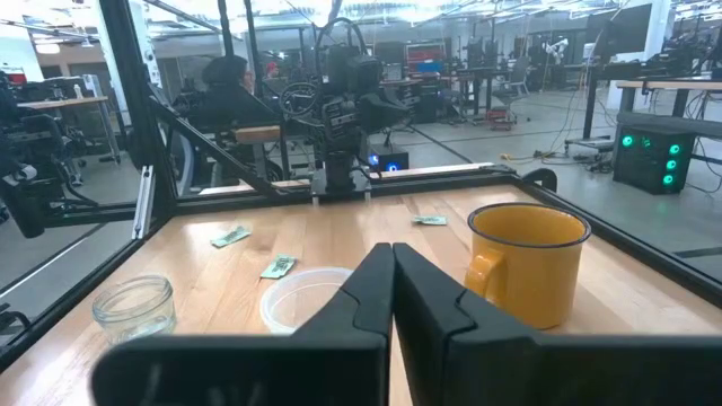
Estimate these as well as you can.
> Say whether the handle is left of the gripper. Yes or no?
no
> From the tips of the fingers, how far forward along the approach axis is the handle? A rough figure will do.
approx. 19 cm
